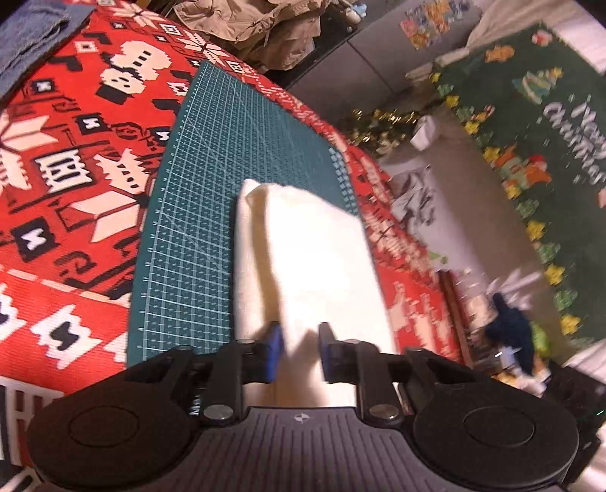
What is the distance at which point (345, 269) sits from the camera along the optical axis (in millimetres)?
213

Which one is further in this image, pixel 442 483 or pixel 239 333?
pixel 239 333

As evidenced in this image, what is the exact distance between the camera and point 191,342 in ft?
0.508

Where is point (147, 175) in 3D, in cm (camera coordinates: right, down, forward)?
(-11.4, -6.6, 17.8)

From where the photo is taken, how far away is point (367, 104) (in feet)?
5.008

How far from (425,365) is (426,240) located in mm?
606

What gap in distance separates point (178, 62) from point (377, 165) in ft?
1.712

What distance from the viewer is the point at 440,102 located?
121.8 cm

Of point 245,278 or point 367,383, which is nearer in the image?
point 367,383

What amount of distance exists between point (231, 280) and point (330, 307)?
73mm

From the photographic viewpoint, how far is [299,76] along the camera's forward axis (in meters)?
1.347

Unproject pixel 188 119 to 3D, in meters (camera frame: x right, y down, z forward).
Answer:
(-0.110, -0.139, 0.230)

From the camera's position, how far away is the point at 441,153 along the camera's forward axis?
1242 millimetres

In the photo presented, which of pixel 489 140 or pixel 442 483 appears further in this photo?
pixel 489 140

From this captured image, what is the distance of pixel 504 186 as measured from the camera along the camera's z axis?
2.830 ft

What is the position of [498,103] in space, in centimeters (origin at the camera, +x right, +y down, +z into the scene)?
(88.7, -72.3, 88.3)

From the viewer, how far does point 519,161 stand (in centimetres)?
81.5

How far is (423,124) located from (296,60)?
2.376 ft

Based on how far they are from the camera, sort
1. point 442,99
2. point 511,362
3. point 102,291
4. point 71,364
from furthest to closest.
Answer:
point 442,99, point 511,362, point 102,291, point 71,364

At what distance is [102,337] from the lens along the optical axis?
0.383 ft

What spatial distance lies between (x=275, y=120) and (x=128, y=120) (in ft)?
0.752

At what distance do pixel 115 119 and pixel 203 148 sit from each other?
0.291 ft

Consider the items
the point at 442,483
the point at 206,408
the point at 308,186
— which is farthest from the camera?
the point at 308,186
